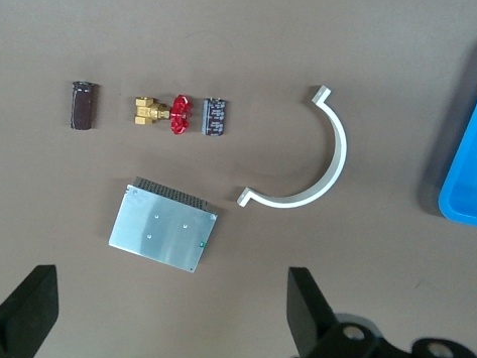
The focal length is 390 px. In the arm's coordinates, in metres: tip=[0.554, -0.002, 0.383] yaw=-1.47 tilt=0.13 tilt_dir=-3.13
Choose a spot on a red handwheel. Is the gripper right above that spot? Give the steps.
Red handwheel: at (181, 111)
Spot straight below the gripper: (192, 123)
Offset right in the image ≈ -0.014 m
Offset up in the image ≈ 0.023 m
Image right, in the arm's axes = (cos(yaw), sin(yaw)) = (cos(-1.47), sin(-1.47)) = (0.101, -0.995)
Image up, in the arm's axes = (-sin(yaw), cos(yaw)) = (0.995, 0.101)
Move = offset right * image right + offset up * image up = -0.014 * (0.101, -0.995) + 0.023 * (0.995, 0.101) = (0.021, 0.016) m
Goal = tip + move = (0.554, -0.002) + (0.021, 0.016) = (0.575, 0.014) m
Length of the move = sqrt(0.021^2 + 0.016^2) = 0.026 m
Lined up (within 0.02 m)? 0.026 >= 0.02, so no
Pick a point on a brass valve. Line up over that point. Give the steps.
Brass valve: at (149, 111)
Spot straight below the gripper: (192, 123)
Offset right in the image ≈ -0.056 m
Offset up in the image ≈ 0.022 m
Image right, in the arm's axes = (cos(yaw), sin(yaw)) = (cos(-1.47), sin(-1.47)) = (0.101, -0.995)
Image up, in the arm's axes = (-sin(yaw), cos(yaw)) = (0.995, 0.101)
Move = offset right * image right + offset up * image up = -0.056 * (0.101, -0.995) + 0.022 * (0.995, 0.101) = (0.016, 0.058) m
Goal = tip + move = (0.554, -0.002) + (0.016, 0.058) = (0.570, 0.056) m
Length of the move = sqrt(0.016^2 + 0.058^2) = 0.060 m
Lined up to begin with (within 0.02 m)? 0.060 >= 0.02, so no
